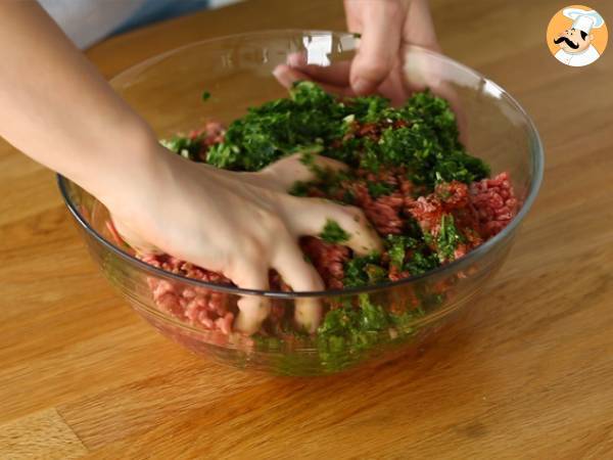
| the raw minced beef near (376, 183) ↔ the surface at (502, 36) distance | 31.9 cm. |
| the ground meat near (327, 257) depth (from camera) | 73.3 cm. |
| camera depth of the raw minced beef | 78.0 cm. |
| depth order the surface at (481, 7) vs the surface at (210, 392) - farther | The surface at (481, 7). |
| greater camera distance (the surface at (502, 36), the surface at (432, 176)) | The surface at (502, 36). |
